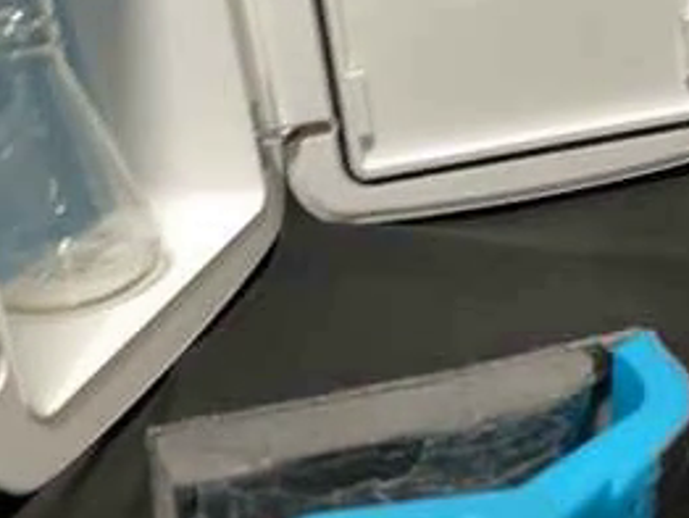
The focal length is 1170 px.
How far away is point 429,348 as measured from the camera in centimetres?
49.2

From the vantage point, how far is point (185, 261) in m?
0.547

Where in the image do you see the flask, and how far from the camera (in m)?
(53, 156), 0.520 m

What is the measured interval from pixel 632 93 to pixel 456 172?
0.105 metres

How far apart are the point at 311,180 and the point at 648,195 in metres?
0.177

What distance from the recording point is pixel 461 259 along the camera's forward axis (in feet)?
1.871

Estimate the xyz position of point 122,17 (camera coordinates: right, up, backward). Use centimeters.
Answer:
(-10.6, 11.7, -58.8)

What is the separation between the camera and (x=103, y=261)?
1.811 ft

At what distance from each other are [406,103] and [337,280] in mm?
103

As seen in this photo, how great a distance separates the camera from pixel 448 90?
1.988 ft

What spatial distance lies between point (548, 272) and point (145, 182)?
21.5 cm

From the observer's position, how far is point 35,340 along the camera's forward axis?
493 mm

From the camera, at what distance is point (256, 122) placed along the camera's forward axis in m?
0.599

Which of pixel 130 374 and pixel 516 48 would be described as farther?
pixel 516 48

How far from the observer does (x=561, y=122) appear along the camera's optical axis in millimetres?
620

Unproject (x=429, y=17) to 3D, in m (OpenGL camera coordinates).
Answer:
(0.043, 0.122, -0.591)

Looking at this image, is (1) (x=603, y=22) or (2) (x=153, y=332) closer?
(2) (x=153, y=332)

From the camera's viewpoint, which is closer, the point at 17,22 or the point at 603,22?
the point at 17,22
